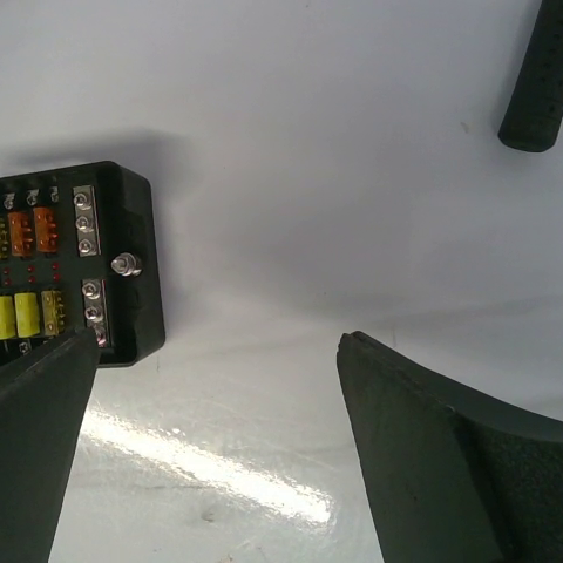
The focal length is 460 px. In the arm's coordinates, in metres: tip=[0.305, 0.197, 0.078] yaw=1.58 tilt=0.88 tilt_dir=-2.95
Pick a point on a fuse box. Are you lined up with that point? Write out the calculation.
Fuse box: pixel (53, 264)
Going straight down, the gripper lands at: (245, 321)
Offset right in the picture: about -0.081 m
Offset up in the picture: about 0.027 m
Picture right, in the arm's axes = (cos(yaw), sin(yaw)) = (cos(1.58), sin(1.58)) = (-0.009, 1.000)
Picture up, in the arm's axes = (-sin(yaw), cos(yaw)) = (-1.000, -0.009)
Move = offset right * picture right + offset up * picture up = -0.081 * (-0.009, 1.000) + 0.027 * (-1.000, -0.009) = (-0.026, -0.081) m
Target = tip + move = (0.305, 0.197) + (-0.026, -0.081) = (0.279, 0.116) m
Distance to move = sqrt((-0.026)^2 + (-0.081)^2) = 0.085 m
Lined up (within 0.02 m)? 0.085 >= 0.02, so no
